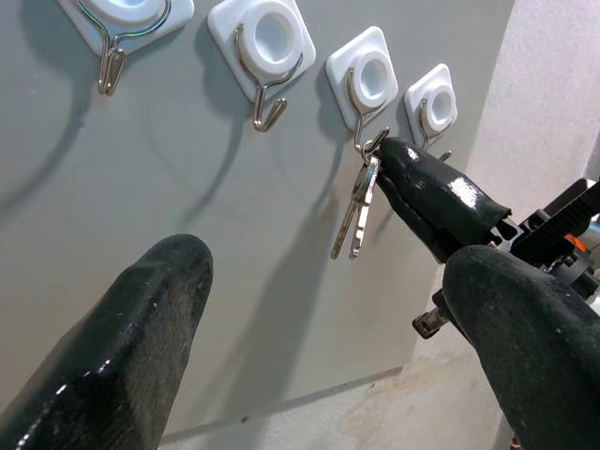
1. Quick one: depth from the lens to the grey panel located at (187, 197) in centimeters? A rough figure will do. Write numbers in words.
seventeen centimetres
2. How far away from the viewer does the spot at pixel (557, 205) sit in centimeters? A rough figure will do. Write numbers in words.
sixteen centimetres
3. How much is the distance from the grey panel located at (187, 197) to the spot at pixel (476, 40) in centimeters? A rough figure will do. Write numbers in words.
twenty-two centimetres
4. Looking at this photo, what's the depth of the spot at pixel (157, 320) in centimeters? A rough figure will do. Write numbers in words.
seven centimetres
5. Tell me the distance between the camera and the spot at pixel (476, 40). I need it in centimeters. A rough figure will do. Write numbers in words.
twenty-six centimetres
